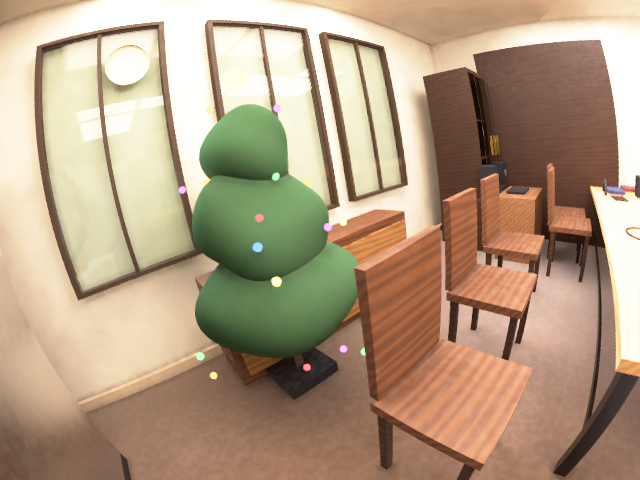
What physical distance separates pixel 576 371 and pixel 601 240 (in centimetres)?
235.0

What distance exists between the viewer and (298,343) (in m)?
1.09

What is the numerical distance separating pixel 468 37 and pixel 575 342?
13.545 ft

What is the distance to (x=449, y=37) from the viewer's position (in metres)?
3.11

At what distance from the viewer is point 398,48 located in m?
3.02

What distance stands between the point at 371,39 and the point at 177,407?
4.05 meters

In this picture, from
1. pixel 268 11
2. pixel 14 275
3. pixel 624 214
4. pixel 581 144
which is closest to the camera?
pixel 14 275

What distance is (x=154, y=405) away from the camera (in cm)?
144.0

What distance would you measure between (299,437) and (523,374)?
110.4 centimetres

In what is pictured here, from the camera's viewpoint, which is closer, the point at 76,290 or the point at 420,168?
the point at 76,290

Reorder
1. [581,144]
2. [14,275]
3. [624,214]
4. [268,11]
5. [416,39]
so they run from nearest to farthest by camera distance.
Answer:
[14,275] < [624,214] < [268,11] < [581,144] < [416,39]

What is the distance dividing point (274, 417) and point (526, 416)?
1379 millimetres

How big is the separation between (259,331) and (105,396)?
1596 mm

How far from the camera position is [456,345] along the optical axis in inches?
38.72

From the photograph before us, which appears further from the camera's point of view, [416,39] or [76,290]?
[416,39]

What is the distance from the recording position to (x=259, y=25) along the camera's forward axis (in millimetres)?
1783

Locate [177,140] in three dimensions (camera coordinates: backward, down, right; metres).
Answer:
(-1.672, -0.693, -0.992)

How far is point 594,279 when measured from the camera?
170.7cm

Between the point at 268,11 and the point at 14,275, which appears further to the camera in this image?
the point at 268,11

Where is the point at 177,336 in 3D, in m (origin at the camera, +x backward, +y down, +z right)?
(-1.824, 0.730, -1.078)

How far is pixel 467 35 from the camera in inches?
115.75

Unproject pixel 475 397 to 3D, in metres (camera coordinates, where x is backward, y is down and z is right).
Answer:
(-0.713, 0.520, 0.513)

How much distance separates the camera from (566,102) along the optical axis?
203.3cm
